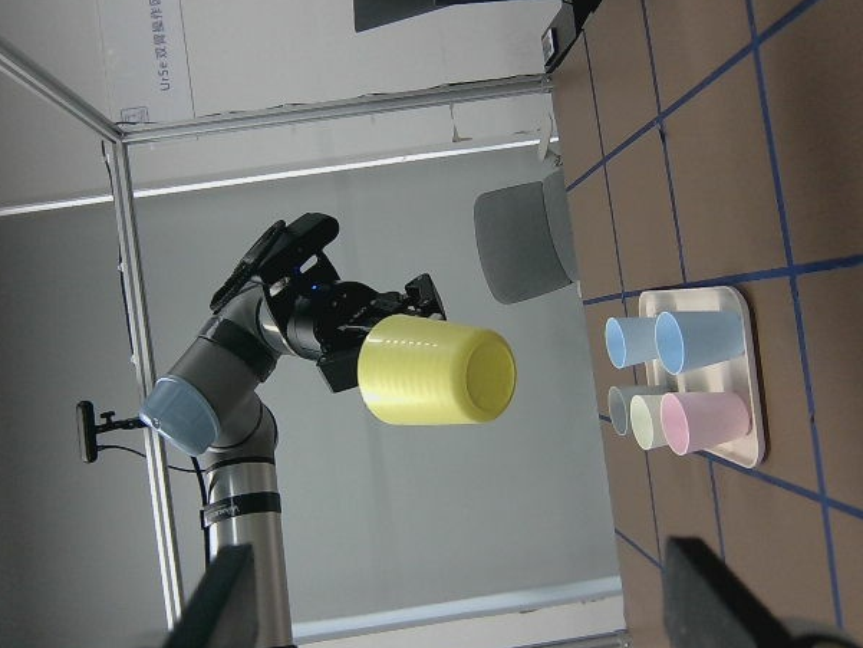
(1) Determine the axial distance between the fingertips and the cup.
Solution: 338 mm
